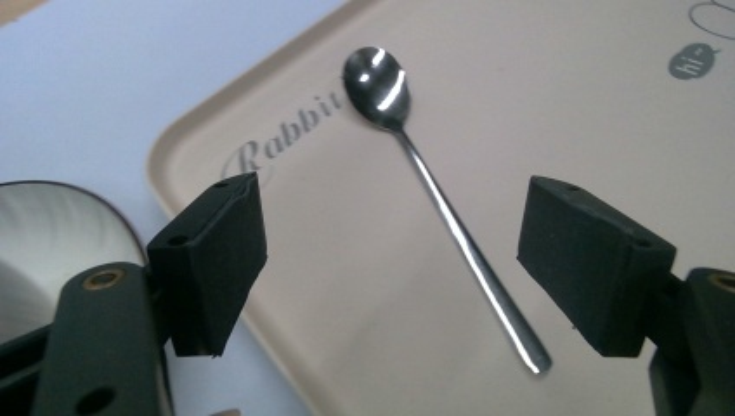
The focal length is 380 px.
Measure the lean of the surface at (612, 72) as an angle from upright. 89°
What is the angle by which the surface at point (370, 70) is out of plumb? 79°
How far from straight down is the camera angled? 29°
